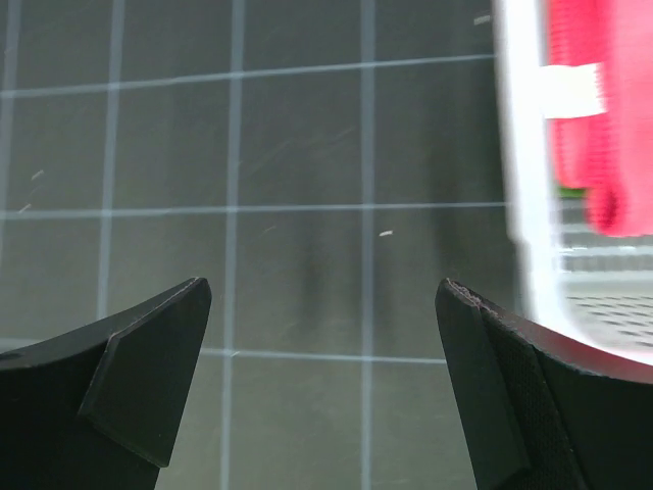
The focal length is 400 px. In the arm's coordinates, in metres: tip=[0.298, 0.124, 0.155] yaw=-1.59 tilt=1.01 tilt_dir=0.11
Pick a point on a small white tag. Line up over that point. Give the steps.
Small white tag: pixel (569, 89)
Spot straight below the gripper: (362, 294)
Error right in the picture ≈ 0.112 m
Error up in the picture ≈ 0.101 m
Picture right, in the arm's axes = (cos(yaw), sin(yaw)) = (cos(-1.59), sin(-1.59)) = (-0.019, -1.000)
Picture up, in the arm's axes = (-sin(yaw), cos(yaw)) = (1.000, -0.019)
Move = error right × picture right + error up × picture up = 0.112 × (-0.019, -1.000) + 0.101 × (1.000, -0.019) = (0.099, -0.114) m
New position = tip + move = (0.298, 0.124) + (0.099, -0.114) = (0.397, 0.010) m
Distance to move = √(0.099² + (-0.114)²) = 0.151 m
Lined up before moving (within 0.02 m)? 0.151 ≥ 0.02, so no
